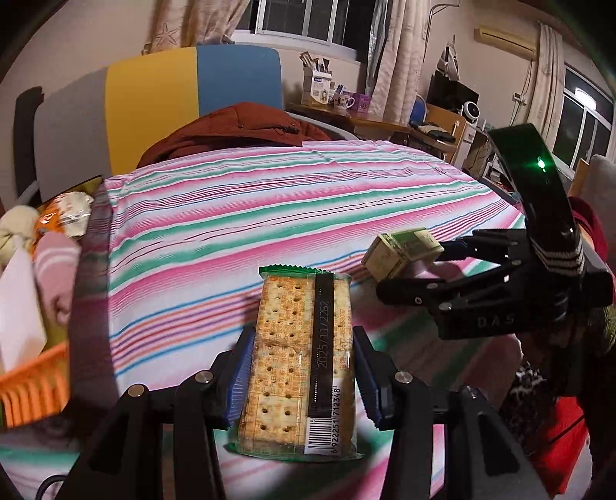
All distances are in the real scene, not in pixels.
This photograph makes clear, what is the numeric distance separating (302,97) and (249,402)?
138.9 centimetres

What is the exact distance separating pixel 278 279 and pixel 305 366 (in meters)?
0.053

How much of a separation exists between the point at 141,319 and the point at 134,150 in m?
0.861

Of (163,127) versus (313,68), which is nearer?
(163,127)

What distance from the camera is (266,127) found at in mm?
423

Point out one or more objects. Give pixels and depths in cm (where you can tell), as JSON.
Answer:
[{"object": "window", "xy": [308, 19]}, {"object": "wooden desk", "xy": [369, 121], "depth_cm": 87.9}, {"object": "rust-red jacket", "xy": [239, 130], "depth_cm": 41.0}]

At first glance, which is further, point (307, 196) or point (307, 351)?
point (307, 196)

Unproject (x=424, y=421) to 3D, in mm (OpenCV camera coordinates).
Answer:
(36, 45, 52)

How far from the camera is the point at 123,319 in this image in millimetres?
131

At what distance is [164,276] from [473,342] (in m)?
0.250

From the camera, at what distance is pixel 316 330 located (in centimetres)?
11.0

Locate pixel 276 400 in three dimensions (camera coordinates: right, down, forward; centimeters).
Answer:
(-1.1, 5.6, 8.9)

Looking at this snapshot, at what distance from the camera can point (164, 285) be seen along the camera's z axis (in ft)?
0.513

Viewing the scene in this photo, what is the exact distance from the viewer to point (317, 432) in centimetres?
7.9

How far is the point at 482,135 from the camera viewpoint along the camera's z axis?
175.3 cm

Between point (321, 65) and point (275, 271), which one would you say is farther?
point (321, 65)

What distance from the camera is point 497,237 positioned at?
5.78 inches

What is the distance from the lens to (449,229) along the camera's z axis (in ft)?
0.895
